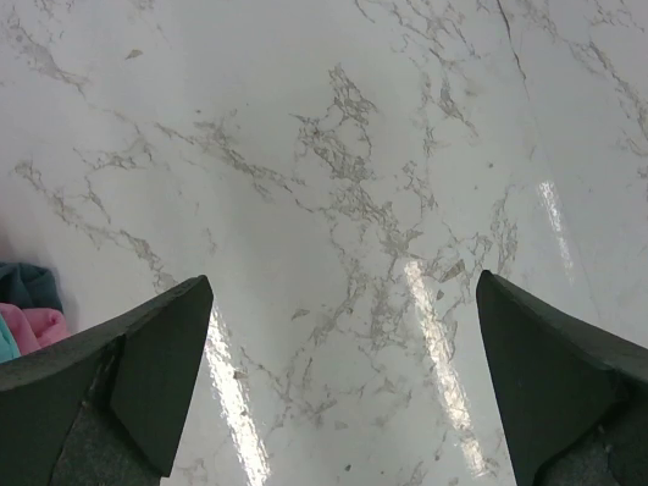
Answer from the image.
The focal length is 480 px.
What's the distance to the spot at x=450, y=274 from the camera position in centimeters? Digits only.
Answer:
38.2
Let me know the depth of the spot at x=399, y=138. Answer in centimeters. Digits only.
Answer:
37.7
Give the depth of the spot at x=55, y=258 relative to the camera. Answer in centimeters. Digits only.
Answer:
34.6
If I'm looking through this camera, how far away is the spot at x=532, y=17 in centimeters? Digits only.
Answer:
39.1
I'd like the distance from the camera to the spot at x=109, y=110. Answer in centimeters. Digits only.
Answer:
35.1
Looking at this photo, what's the depth of the spot at x=129, y=134 in centimeters? Digits only.
Answer:
35.2
Tell me how far into the scene the spot at x=308, y=93 sits, measured from the camera. Answer in centimeters. Digits only.
Answer:
36.8
